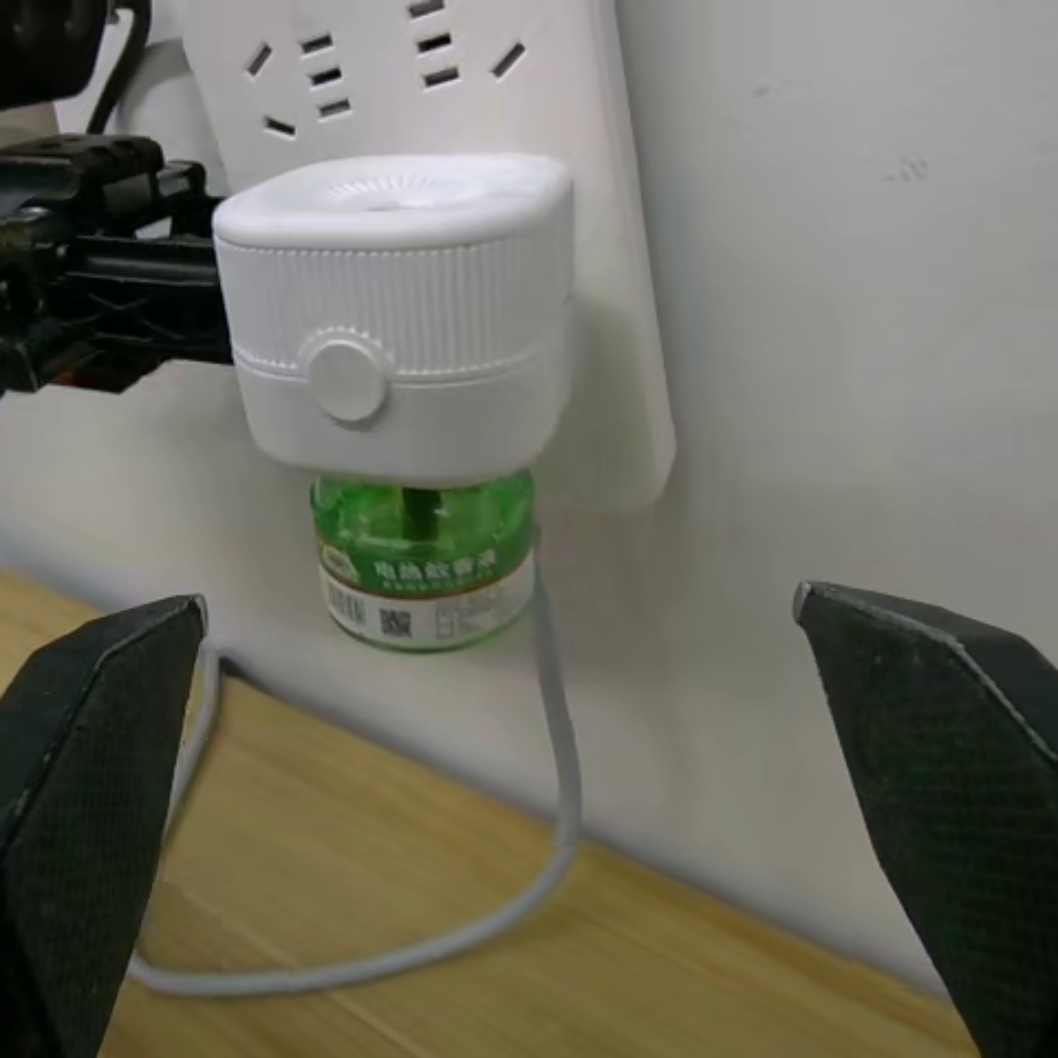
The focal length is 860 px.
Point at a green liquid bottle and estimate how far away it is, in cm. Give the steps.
Pixel: (426, 567)
Endpoints: (322, 567), (531, 560)
Span in pixels = √((531 - 322)² + (567 - 560)²) = 209 px
True span ≈ 4.3 cm
Depth = focal length · true span / span in pixels = 860 · 4.3 / 209 = 17.7 cm
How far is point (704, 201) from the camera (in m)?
0.20
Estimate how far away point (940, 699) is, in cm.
7.6
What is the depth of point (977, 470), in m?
0.20
